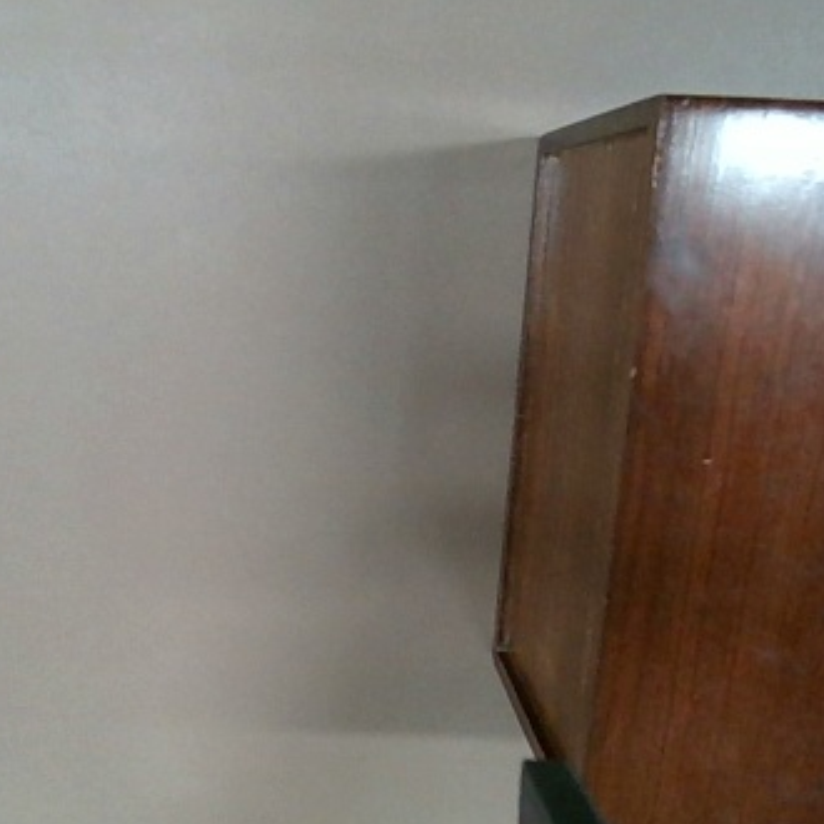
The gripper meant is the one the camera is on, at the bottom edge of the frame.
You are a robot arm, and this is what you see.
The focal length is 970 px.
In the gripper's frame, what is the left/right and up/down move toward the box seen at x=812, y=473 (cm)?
right: 23.8 centimetres and up: 2.7 centimetres
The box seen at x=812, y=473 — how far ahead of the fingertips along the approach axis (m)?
0.263 metres
